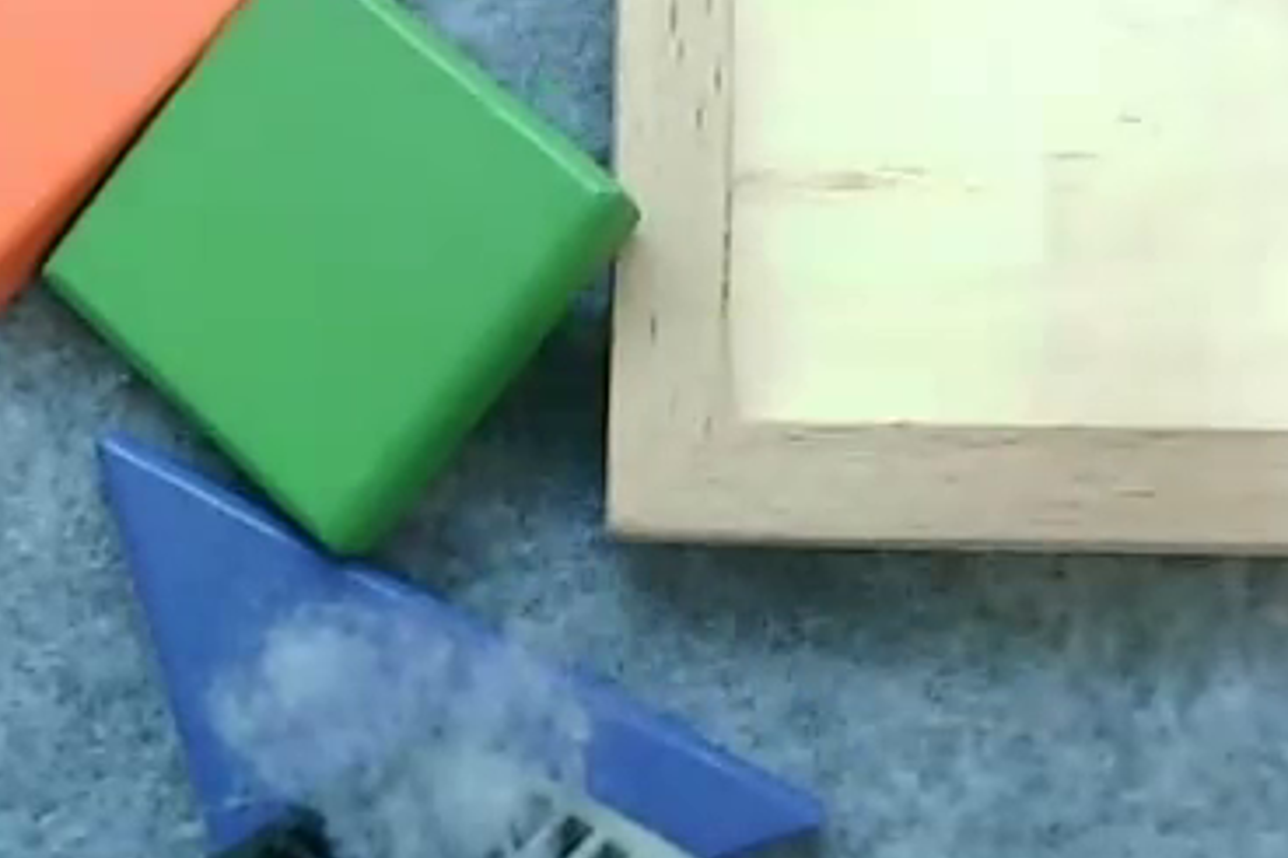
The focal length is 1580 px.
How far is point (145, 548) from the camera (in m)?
0.124
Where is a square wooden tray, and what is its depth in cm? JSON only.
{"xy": [1118, 183], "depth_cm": 13.0}
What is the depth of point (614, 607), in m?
0.131
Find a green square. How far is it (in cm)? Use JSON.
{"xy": [334, 246], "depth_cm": 11.9}
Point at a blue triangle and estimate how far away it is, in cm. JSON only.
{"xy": [225, 569], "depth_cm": 12.4}
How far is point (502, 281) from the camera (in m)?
0.115
